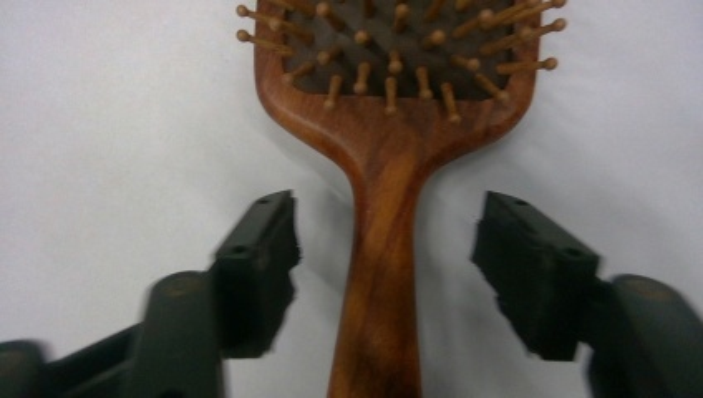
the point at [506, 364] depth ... 116 mm
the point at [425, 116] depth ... 99 mm
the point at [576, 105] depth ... 117 mm
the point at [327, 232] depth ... 118 mm
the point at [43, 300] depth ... 120 mm
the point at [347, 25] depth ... 79 mm
